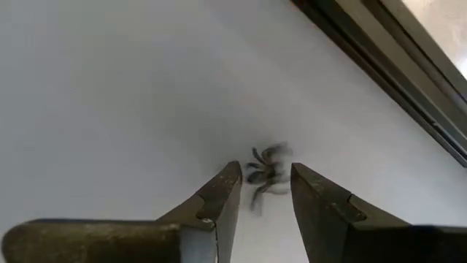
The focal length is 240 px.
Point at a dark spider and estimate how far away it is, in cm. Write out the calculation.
Position in the image: (266, 176)
Endpoints: (246, 176), (282, 176)
Span in the image = 282 - 246 = 36 px
True span: about 1.7 cm
Depth = focal length * true span / span in the image = 240 * 1.7 / 36 = 11.3 cm
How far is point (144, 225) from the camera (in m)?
0.035
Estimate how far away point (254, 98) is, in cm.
10.1
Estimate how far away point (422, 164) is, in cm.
13.7
